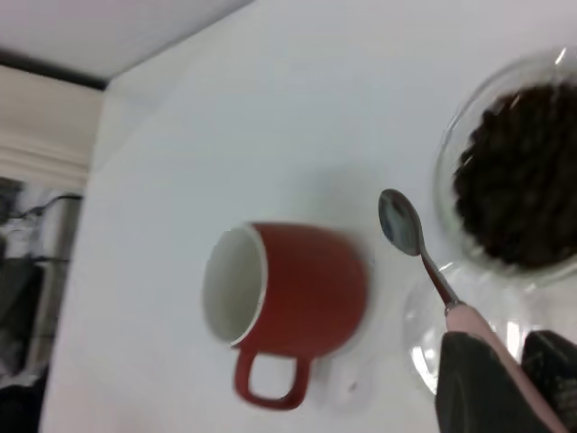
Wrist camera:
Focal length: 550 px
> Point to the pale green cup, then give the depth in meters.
pale green cup not visible
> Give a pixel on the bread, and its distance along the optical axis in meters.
can't see any bread
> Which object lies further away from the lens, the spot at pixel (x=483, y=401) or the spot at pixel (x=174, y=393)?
spot at pixel (x=174, y=393)
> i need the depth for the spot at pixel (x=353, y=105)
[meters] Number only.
0.417
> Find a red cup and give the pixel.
(x=288, y=302)
